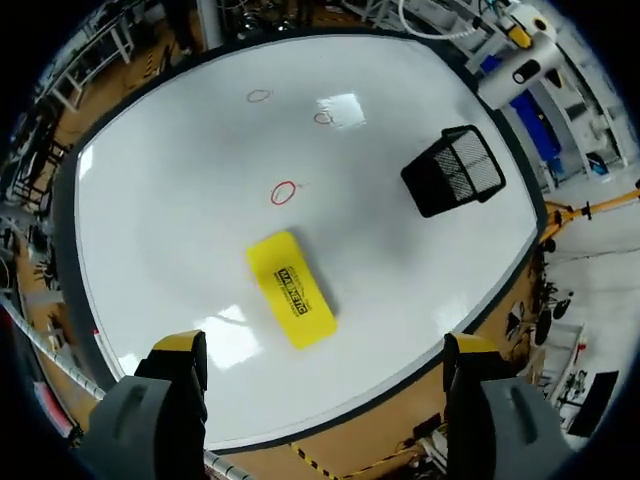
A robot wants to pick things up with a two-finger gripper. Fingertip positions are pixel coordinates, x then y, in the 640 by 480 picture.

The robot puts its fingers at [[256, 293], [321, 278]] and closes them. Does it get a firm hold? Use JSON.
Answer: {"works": true}

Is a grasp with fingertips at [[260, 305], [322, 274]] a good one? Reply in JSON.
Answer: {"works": true}

